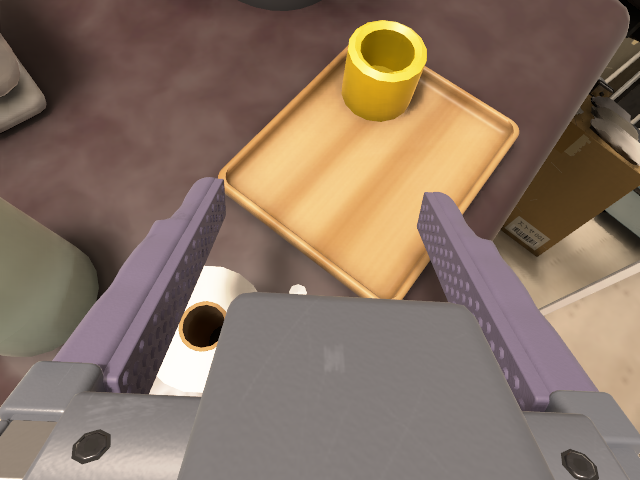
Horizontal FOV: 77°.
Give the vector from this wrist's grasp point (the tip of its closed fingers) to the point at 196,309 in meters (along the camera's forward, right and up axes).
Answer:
(0.018, -0.058, -0.047)

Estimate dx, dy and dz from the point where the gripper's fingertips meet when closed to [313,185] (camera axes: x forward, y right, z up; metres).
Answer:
(0.102, -0.006, 0.021)

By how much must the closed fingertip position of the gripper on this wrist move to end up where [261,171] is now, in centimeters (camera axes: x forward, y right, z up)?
(10.3, -4.1, 3.1)

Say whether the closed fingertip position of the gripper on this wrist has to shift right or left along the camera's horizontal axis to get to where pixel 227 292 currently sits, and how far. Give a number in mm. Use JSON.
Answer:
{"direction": "left", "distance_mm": 44}

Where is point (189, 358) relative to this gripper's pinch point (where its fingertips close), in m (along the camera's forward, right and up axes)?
(0.007, -0.058, -0.066)

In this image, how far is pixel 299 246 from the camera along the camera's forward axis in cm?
24.6

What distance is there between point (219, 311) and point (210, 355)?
0.078 feet

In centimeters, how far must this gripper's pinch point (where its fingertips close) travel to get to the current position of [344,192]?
10.4

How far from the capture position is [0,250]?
6.36 inches

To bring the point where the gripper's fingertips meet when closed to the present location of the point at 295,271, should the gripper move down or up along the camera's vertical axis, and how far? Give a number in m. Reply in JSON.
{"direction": "down", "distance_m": 0.035}

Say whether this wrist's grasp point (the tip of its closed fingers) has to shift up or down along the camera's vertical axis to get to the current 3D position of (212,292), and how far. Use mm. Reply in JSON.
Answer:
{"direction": "down", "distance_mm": 39}

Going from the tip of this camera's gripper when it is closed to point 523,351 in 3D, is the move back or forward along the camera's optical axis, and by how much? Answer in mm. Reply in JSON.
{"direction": "back", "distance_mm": 78}

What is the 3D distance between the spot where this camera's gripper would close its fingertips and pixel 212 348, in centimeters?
8.0

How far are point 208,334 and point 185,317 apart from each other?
0.054 meters

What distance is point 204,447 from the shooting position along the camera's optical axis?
0.033 meters

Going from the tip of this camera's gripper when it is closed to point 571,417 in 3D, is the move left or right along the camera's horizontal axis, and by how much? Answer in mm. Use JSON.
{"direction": "right", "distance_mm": 38}

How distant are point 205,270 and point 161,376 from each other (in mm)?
49

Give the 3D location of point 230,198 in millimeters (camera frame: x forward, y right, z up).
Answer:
(268, -59, 28)

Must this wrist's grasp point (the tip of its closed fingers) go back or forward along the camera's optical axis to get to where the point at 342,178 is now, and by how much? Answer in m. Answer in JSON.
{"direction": "forward", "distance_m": 0.105}

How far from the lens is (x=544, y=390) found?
81 millimetres
